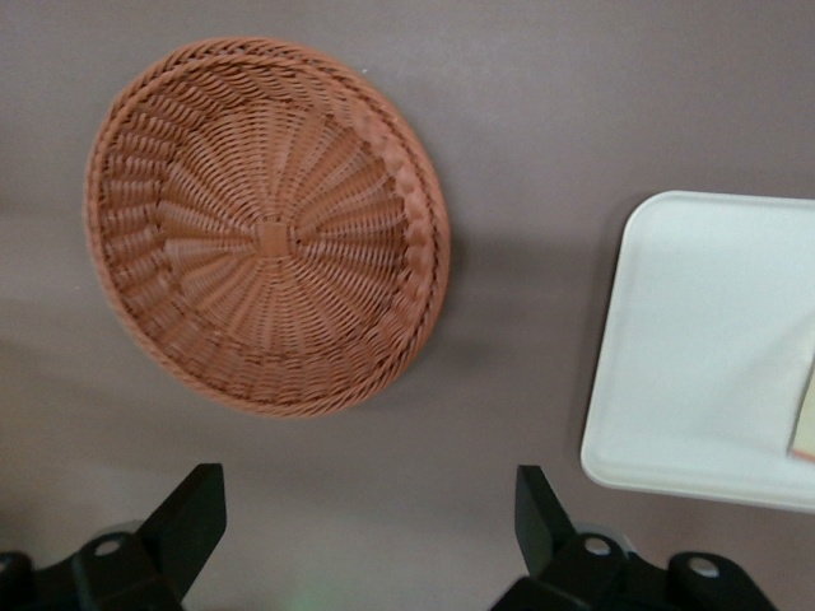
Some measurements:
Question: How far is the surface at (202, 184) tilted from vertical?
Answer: approximately 89 degrees

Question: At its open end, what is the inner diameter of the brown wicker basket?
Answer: approximately 0.273 metres

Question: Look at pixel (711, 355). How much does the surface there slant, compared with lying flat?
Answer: approximately 0 degrees

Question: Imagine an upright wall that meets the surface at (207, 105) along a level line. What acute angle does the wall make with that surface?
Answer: approximately 37 degrees

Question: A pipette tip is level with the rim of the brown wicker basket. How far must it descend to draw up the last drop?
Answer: approximately 0.046 metres

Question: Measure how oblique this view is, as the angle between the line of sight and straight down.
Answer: approximately 19 degrees

